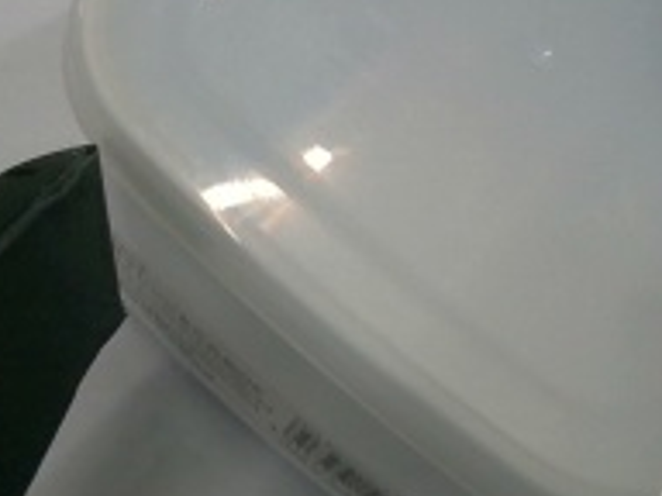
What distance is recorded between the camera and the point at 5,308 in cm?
8.0

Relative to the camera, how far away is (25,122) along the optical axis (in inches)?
6.41

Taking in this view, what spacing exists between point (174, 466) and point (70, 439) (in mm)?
19

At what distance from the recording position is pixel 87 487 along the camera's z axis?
134 millimetres

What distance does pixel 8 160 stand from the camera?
158mm

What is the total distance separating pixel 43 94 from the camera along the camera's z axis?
167 millimetres

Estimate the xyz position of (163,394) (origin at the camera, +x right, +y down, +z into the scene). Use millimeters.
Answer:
(-32, 28, 144)

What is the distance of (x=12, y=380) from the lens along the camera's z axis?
0.269ft

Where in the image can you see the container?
[446, 173]

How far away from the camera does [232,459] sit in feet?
0.467

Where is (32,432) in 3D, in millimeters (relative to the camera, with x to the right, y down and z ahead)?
(-34, 21, 88)

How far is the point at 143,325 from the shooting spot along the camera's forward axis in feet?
0.484
